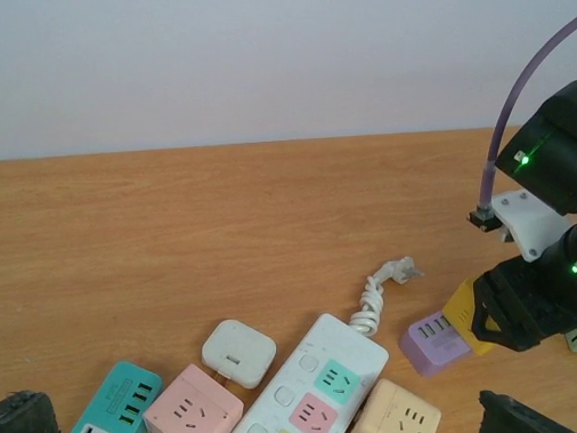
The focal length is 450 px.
When handing tools across in bottom-to-top image order, which of the purple power strip or the adapter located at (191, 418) passes over first?
Answer:
The adapter
If this image were shown on a transparent display and viewed from its front, is the purple power strip to the left or right of the adapter?
Answer:
Right
Tracing a straight line with your finger from the purple power strip toward the adapter, do you move left or right?
Answer:
Left
